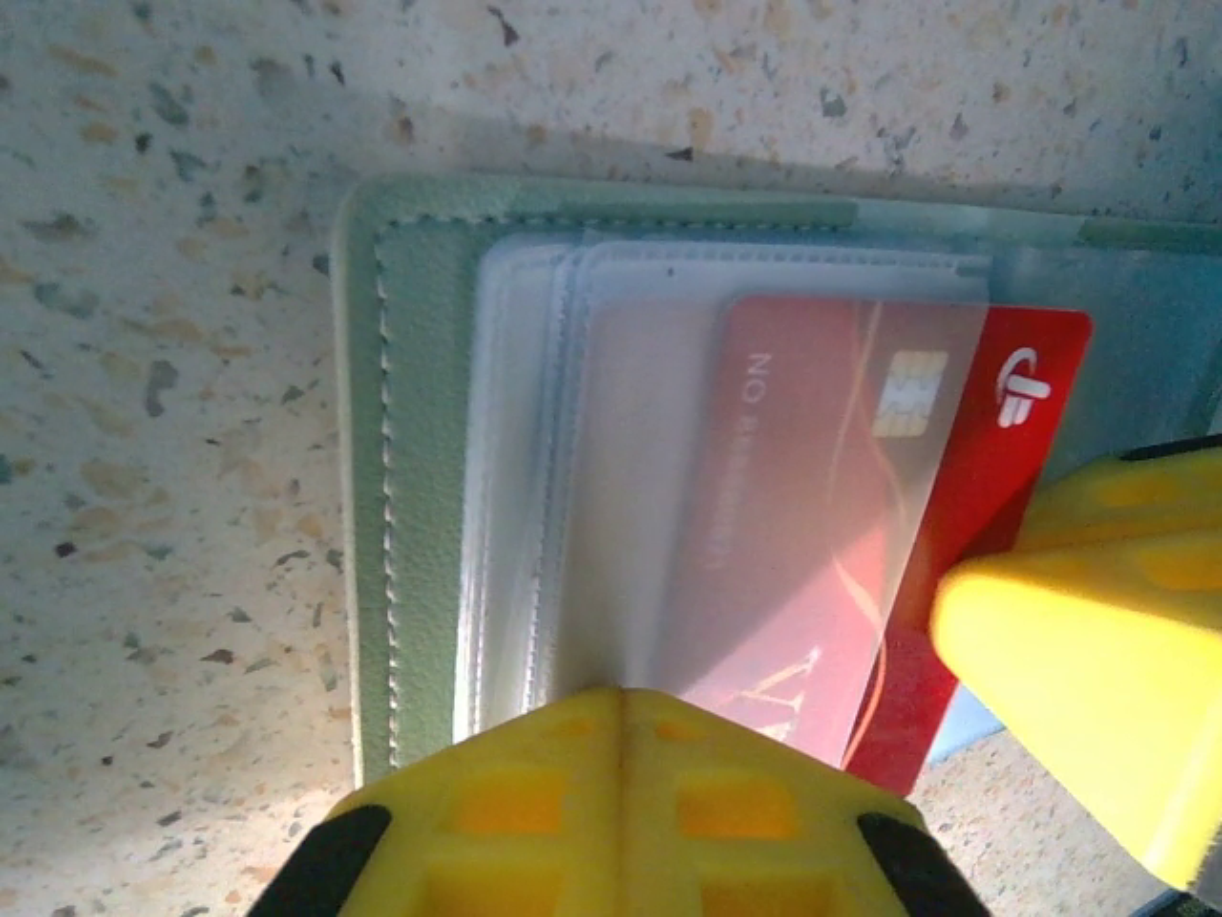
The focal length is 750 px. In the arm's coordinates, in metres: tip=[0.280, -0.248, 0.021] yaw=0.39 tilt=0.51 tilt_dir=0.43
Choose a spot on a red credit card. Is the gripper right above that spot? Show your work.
Red credit card: at (993, 459)
Spot straight below the gripper: (583, 678)
Offset right in the picture ~ 0.054 m
Offset up in the picture ~ 0.027 m
Picture right, in the arm's axes = (cos(yaw), sin(yaw)) = (cos(0.39), sin(0.39)) = (0.925, 0.380)
Picture up, in the arm's axes = (-sin(yaw), cos(yaw)) = (-0.380, 0.925)
Move = offset right * picture right + offset up * picture up = 0.054 * (0.925, 0.380) + 0.027 * (-0.380, 0.925) = (0.040, 0.045) m
New position = tip + move = (0.280, -0.248) + (0.040, 0.045) = (0.320, -0.203) m
Length of the move = sqrt(0.040**2 + 0.045**2) = 0.060 m
Lined up (within 0.02 m)? 0.060 >= 0.02, so no
